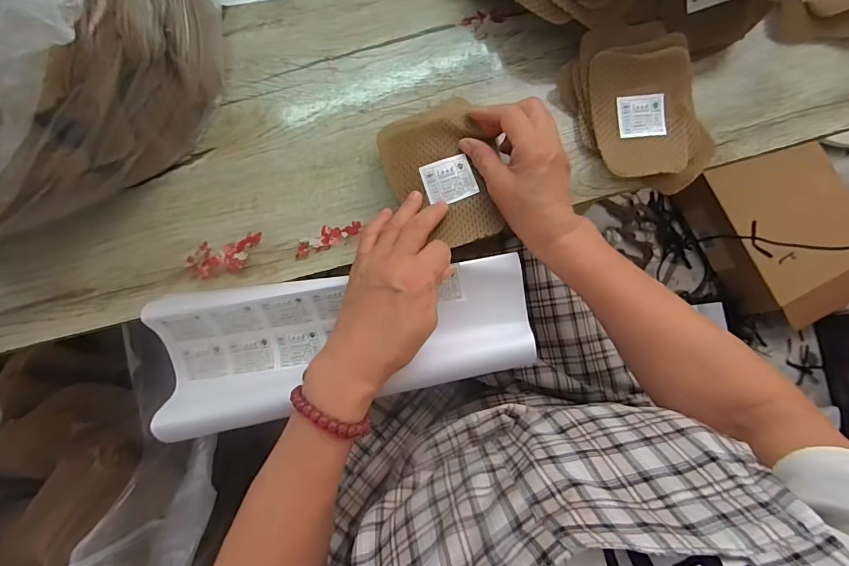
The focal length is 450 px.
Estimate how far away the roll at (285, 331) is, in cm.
40.8
